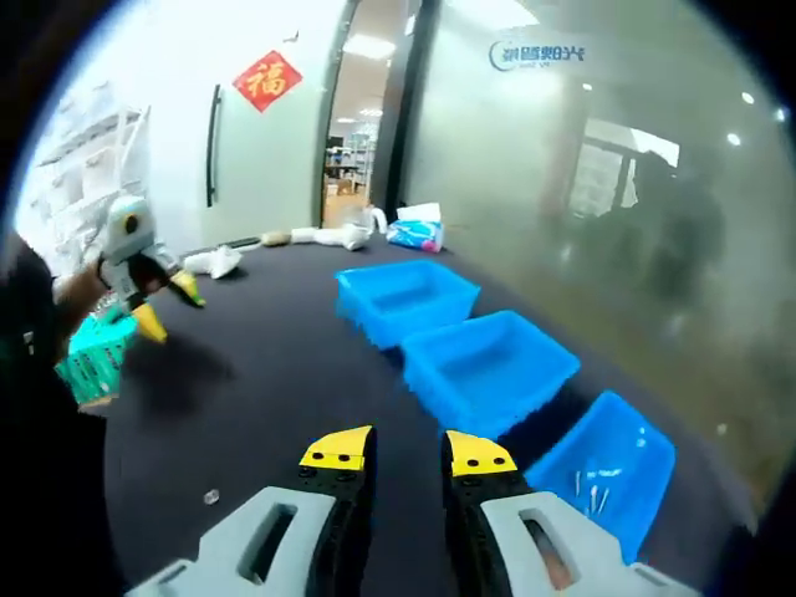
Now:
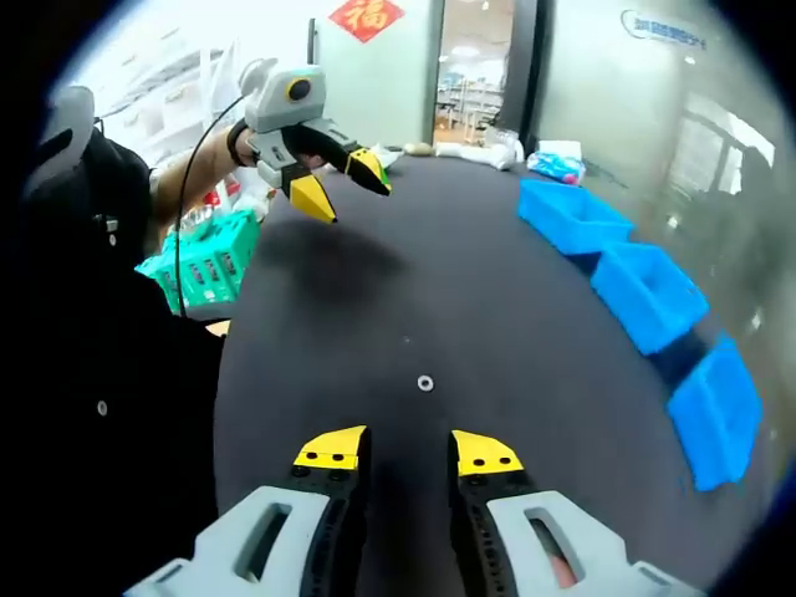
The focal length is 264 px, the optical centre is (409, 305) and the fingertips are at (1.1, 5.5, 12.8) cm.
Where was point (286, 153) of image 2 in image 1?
[130, 283]
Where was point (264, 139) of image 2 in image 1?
[116, 272]
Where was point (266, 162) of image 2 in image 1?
[118, 294]
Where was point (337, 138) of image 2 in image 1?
[164, 263]
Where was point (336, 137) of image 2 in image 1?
[163, 261]
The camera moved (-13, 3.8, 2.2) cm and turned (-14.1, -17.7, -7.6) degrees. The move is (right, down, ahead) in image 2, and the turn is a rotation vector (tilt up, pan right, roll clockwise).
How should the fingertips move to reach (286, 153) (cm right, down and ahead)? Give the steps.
Same point in image 1: (130, 283)
Lens distortion: too large to triangulate
Depth ≈ 18.6 cm
Right of the camera ≈ -10.9 cm
Down from the camera ≈ -13.5 cm
Offset = (right, down, depth) - fingertips = (-10.9, -13.5, 18.6) - (1.1, 5.5, 12.8) = (-12.0, -19.0, 5.8) cm
Between the fingers? no
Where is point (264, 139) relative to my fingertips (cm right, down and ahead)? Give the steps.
Same point in image 1: (116, 272)
Lens distortion: too large to triangulate
Depth ≈ 18.0 cm
Right of the camera ≈ -13.5 cm
Down from the camera ≈ -15.4 cm
Offset = (right, down, depth) - fingertips = (-13.5, -15.4, 18.0) - (1.1, 5.5, 12.8) = (-14.6, -20.9, 5.2) cm
Between the fingers? no
